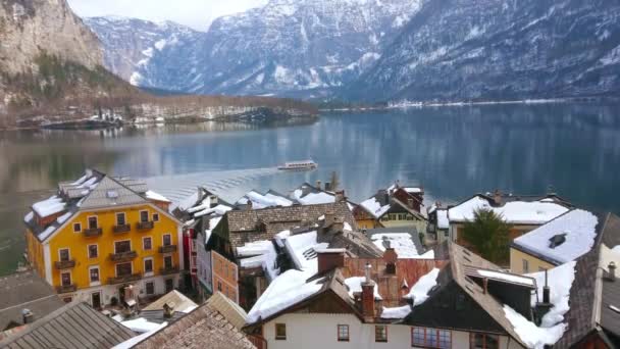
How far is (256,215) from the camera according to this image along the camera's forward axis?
129 feet

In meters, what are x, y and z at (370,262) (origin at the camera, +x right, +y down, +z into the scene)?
(2.28, 3.32, 24.20)

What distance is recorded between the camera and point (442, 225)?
63.5m

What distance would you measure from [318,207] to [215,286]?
8408mm

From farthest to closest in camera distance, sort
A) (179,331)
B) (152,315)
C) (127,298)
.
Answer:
(127,298)
(152,315)
(179,331)

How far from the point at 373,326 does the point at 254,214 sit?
18762mm

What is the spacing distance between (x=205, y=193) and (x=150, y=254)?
685 inches

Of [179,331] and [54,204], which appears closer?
[179,331]

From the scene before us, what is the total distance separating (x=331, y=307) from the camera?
21.8m

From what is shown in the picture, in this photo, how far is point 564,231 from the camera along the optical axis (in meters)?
37.5

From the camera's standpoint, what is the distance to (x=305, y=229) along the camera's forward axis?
36281 mm

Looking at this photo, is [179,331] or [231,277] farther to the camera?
[231,277]

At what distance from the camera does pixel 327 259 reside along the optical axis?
24.5m

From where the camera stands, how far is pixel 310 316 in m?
22.1

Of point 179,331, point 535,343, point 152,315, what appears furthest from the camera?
point 152,315

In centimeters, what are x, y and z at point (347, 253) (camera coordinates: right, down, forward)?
(157, 334, 2722)

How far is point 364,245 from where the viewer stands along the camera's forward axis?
32000 mm

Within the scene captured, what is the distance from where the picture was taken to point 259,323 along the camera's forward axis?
72.9 ft

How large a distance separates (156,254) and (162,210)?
11.2 feet

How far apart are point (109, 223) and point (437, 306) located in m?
33.2

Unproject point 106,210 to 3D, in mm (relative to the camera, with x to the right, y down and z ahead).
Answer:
(-14999, 2669, 47469)

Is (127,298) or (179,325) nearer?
(179,325)

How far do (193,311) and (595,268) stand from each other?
14.9m
